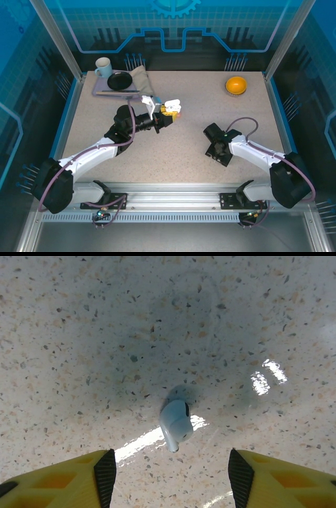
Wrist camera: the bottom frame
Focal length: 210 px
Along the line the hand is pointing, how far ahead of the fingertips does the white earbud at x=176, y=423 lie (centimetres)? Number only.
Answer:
1.9
